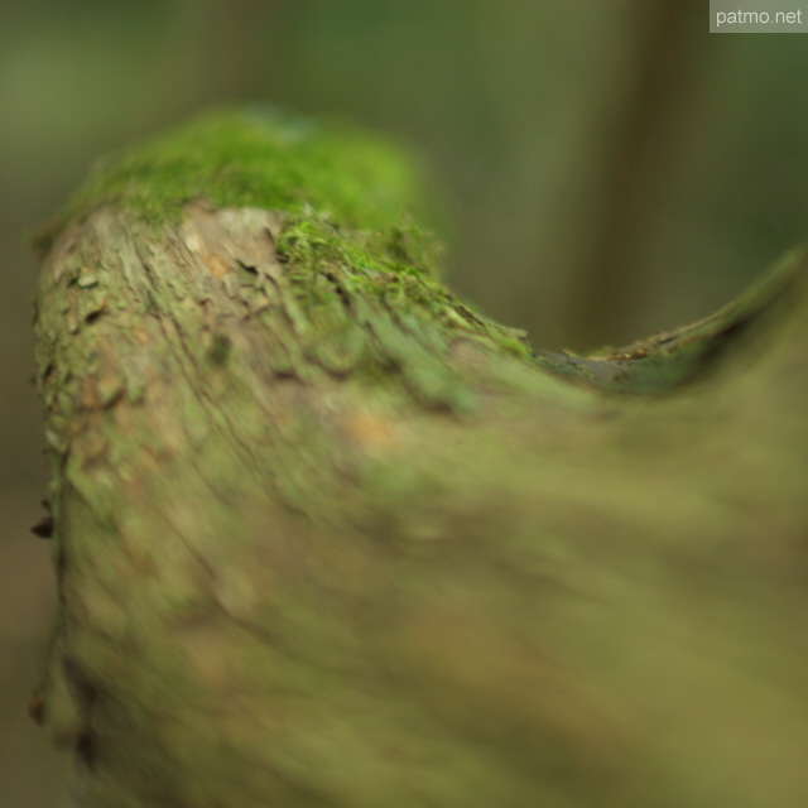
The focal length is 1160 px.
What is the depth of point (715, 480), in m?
0.21
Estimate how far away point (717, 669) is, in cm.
20.7
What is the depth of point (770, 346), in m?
0.22
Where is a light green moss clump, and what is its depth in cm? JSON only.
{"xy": [265, 174], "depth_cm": 30.4}
